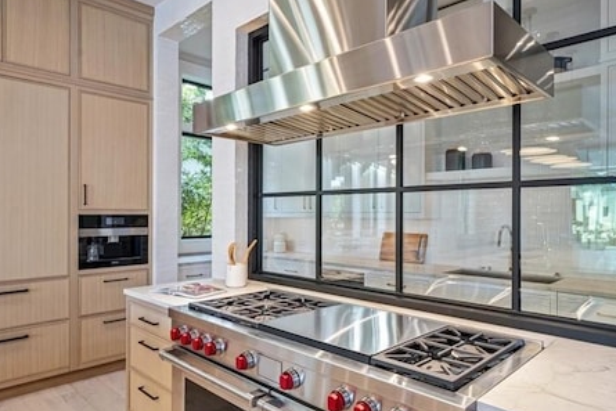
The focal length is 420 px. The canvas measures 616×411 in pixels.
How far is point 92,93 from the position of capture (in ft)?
10.4

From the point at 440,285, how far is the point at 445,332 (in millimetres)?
581

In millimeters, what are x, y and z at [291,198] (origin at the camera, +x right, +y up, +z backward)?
(-102, 40, -2572)

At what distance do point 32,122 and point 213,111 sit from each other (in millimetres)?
1848

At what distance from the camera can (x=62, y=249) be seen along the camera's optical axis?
117 inches

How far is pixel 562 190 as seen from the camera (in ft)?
5.31

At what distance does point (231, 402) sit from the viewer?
155 centimetres

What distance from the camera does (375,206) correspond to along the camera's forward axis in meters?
2.23

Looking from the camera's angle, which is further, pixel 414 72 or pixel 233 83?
pixel 233 83

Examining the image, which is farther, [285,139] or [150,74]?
[150,74]

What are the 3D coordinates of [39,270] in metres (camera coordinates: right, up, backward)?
(-1.86, -0.45, -2.87)

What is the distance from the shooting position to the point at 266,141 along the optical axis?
232 centimetres

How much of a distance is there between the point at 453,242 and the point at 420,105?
85 cm

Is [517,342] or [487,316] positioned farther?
[487,316]

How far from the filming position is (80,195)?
3.09m

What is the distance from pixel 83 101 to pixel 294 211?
1.86m

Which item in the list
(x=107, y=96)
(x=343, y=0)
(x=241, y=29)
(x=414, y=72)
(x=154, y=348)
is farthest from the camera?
(x=107, y=96)

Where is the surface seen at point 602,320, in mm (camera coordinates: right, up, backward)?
(1002, -392, -1473)

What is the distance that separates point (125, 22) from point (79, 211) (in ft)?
5.06

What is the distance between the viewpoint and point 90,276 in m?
3.13

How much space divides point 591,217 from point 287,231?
62.0 inches

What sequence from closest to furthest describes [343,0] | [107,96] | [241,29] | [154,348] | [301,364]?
[301,364] → [343,0] → [154,348] → [241,29] → [107,96]

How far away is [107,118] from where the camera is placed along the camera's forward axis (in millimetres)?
3249
